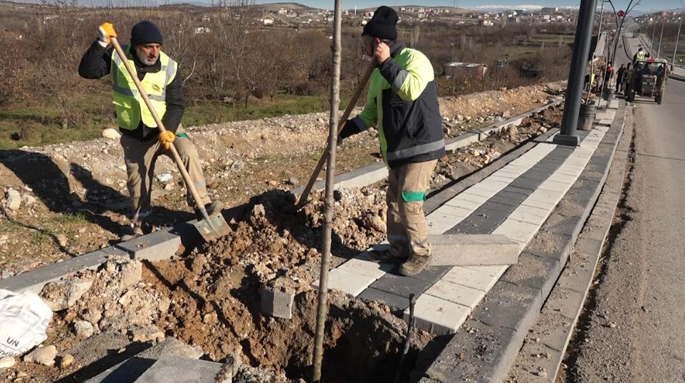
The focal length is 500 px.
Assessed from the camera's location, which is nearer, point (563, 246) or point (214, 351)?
point (214, 351)

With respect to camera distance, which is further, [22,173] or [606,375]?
[22,173]

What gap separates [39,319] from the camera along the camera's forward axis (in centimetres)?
283

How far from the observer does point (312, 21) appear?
1526 inches

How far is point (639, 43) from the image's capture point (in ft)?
212

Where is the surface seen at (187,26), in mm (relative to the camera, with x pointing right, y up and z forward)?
(-4366, 4637, 14203)

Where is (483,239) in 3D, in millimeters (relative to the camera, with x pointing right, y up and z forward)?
(1141, -391, 4066)

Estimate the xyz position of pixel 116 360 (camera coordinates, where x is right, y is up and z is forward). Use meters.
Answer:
(-1.24, -0.93, 2.77)

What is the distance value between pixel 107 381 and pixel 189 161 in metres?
2.18

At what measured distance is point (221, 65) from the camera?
1578 cm

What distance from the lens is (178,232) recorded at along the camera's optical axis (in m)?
4.13

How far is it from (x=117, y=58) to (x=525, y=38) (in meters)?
75.3

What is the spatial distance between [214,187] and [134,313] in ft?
8.69

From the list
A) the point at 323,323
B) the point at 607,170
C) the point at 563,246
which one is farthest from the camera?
the point at 607,170

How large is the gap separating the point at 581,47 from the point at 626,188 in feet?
8.26

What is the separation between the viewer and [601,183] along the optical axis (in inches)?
266

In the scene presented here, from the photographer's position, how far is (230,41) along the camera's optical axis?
50.0 feet

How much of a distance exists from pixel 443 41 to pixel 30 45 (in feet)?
144

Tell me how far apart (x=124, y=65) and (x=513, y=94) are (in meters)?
14.2

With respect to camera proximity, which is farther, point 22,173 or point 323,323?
point 22,173

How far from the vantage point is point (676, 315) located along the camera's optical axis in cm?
381

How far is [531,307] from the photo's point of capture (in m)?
3.42

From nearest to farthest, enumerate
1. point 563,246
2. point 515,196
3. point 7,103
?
point 563,246, point 515,196, point 7,103
